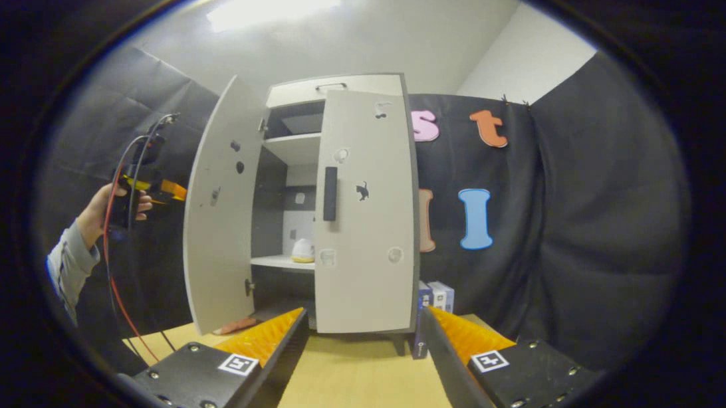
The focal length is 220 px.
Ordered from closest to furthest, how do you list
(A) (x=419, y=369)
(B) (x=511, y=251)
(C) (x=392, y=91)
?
(A) (x=419, y=369) → (C) (x=392, y=91) → (B) (x=511, y=251)

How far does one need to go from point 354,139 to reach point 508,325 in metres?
0.571

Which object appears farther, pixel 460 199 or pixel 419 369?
pixel 460 199

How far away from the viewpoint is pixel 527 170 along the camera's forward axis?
37.9cm

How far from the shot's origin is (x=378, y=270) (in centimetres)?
21.2

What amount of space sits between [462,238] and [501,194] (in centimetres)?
14.2

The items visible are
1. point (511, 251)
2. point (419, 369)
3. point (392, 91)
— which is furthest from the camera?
point (511, 251)

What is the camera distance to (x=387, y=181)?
23.9 cm

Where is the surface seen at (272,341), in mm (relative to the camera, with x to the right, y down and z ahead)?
(-46, 77, 78)

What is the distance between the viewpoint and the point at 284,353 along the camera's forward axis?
7.1 cm

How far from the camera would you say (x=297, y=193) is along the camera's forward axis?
387 millimetres

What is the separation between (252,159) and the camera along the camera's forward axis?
0.271 meters

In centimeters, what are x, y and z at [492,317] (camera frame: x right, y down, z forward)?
(30.5, 29.0, 35.6)

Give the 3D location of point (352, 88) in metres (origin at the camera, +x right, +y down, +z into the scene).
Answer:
(-0.017, -0.209, 0.292)

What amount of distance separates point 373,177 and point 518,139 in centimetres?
43.2

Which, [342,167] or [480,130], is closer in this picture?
[342,167]

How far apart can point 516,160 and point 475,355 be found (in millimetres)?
489

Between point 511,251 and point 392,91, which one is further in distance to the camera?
point 511,251

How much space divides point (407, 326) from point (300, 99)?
393 mm

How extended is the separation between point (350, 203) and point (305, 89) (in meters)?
0.244

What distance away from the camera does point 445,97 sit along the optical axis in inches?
18.10

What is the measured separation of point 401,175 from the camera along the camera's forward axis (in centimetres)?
24.2

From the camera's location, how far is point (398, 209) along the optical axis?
0.233 metres
